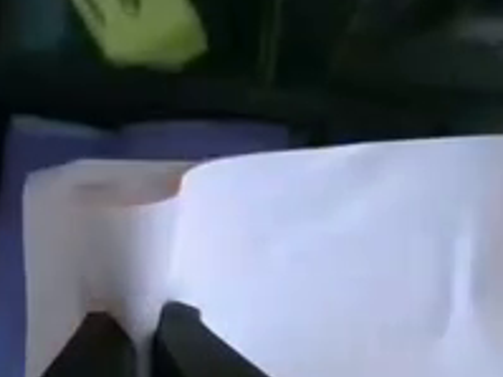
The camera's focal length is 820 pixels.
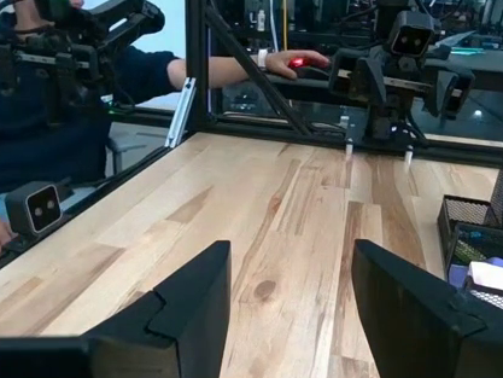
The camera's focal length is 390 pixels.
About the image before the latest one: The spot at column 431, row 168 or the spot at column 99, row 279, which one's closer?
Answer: the spot at column 99, row 279
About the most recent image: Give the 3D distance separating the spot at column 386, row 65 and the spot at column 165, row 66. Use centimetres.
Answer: ~45.3 cm
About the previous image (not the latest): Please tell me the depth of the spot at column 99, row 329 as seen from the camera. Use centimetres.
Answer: ~9.6 cm
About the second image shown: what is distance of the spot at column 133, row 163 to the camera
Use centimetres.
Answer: ~66.9 cm
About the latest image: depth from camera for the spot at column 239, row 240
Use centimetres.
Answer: ~44.1 cm
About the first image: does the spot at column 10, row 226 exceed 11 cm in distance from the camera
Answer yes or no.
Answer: yes
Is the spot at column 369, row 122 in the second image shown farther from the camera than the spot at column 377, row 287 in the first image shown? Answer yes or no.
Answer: yes
